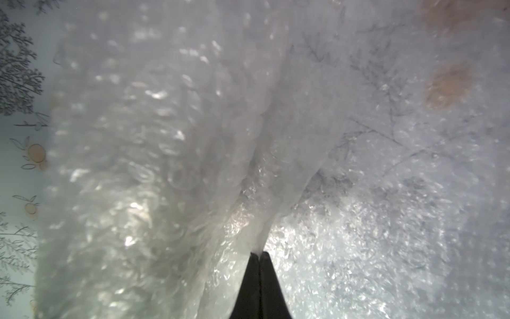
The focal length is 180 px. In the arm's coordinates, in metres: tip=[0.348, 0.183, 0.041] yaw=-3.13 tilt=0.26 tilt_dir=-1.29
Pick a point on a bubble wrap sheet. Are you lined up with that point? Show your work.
Bubble wrap sheet: pixel (301, 130)
Going straight down, the gripper lands at: (261, 233)
Offset right in the picture ~ 0.023 m
Offset up in the picture ~ 0.065 m
Picture right, in the arm's axes = (cos(yaw), sin(yaw)) = (cos(-3.13), sin(-3.13)) = (-1.000, -0.012)
Picture up, in the arm's axes = (-sin(yaw), cos(yaw)) = (0.012, -1.000)
Move = offset right * picture right + offset up * picture up = 0.023 * (-1.000, -0.012) + 0.065 * (0.012, -1.000) = (-0.022, -0.065) m
Target = tip + move = (0.348, 0.183) + (-0.022, -0.065) = (0.326, 0.118) m
Length of the move = sqrt((-0.022)**2 + (-0.065)**2) = 0.069 m
Lined up (within 0.02 m)? 0.069 >= 0.02, so no
